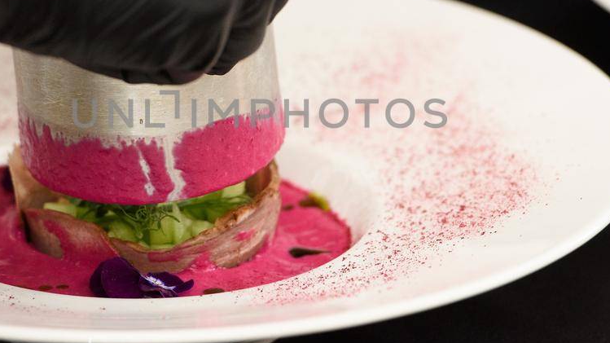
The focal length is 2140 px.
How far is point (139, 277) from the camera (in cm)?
60.9
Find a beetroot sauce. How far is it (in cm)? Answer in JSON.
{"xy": [19, 265], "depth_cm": 63.6}
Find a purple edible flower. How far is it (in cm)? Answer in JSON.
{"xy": [134, 281], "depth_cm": 60.9}
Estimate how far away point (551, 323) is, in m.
0.629
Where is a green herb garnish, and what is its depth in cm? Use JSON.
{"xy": [156, 216], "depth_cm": 63.9}
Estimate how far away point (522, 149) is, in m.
0.649
